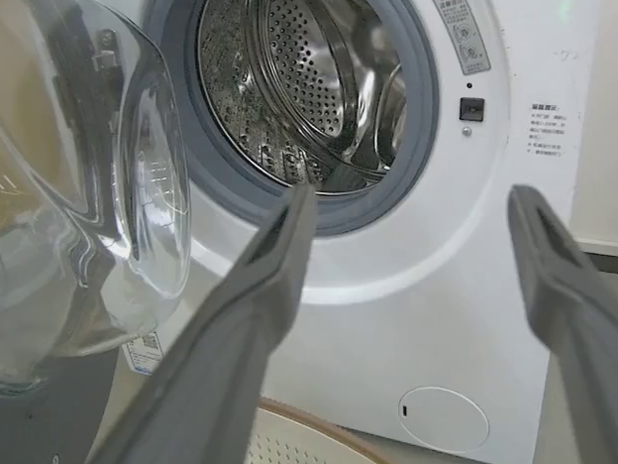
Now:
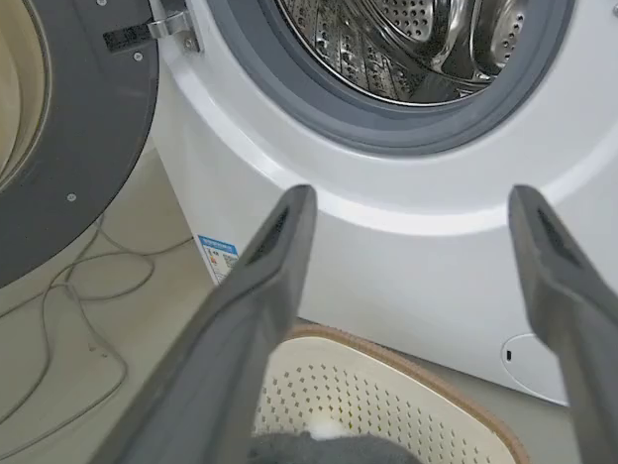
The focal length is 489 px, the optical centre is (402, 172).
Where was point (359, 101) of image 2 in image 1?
[276, 190]
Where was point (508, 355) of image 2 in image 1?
[404, 410]
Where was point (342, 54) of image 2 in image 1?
[262, 147]
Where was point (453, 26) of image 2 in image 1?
[360, 124]
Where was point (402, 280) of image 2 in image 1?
[311, 345]
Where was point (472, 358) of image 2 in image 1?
[374, 415]
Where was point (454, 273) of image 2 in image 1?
[356, 336]
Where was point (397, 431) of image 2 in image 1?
out of view
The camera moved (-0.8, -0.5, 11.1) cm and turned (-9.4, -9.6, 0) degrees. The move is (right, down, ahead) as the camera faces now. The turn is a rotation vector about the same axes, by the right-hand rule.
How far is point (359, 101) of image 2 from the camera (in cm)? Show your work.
Same point in image 1: (276, 190)
Lens distortion: small
With the camera's turn undone = (276, 190) rotated by (9.4, 9.6, 0) degrees = (360, 110)
Parallax in y = 110 − 101 = 9 px, too small to triangulate
Depth by eye ≈ 51.3 cm
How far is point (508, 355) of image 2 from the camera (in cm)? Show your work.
Same point in image 1: (404, 410)
Lens distortion: small
With the camera's turn undone = (404, 410) rotated by (9.4, 9.6, 0) degrees = (484, 320)
Parallax in y = 320 − 355 = -35 px
Pixels from centre = 320 − 172 = 148 px
Depth = (focal length × move down − pixels from centre × move ahead) / parallax = (489 × (-0.5) − 148 × 11.1) / (-35) = (-244.5 − 1642.8) / (-35) = -1887.3 / (-35) = 53.9 cm
